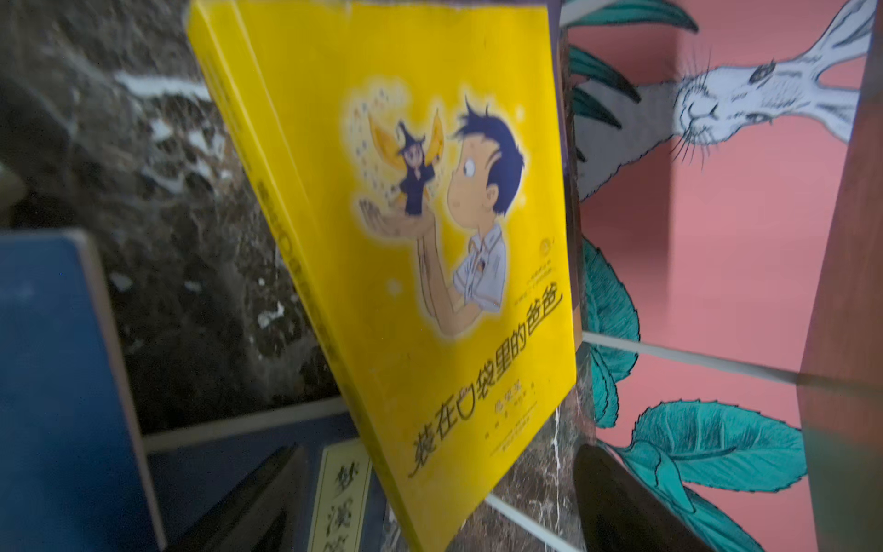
(1) From the jaws, how far left or right is the yellow cover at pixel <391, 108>? Measure in mm.
Solution: 14 millimeters left.
(2) What lateral offset separates the blue book at pixel <78, 501> from the gripper's fingertips?
a. 78 millimeters right
b. 78 millimeters left
Solution: b.
(3) How far must I push the gripper forward so the fingertips line up with the yellow cover?
a. 61 millimeters
b. 31 millimeters
c. 120 millimeters
d. 16 millimeters
Solution: a.
(4) Based on the wrist camera, what up or down move of the end effector aligns it with the yellow cover?
a. 91 millimeters up
b. 91 millimeters down
Solution: a.
(5) Range to the blue book at pixel <78, 501>?
a. 67 millimeters
b. 39 millimeters
Solution: a.
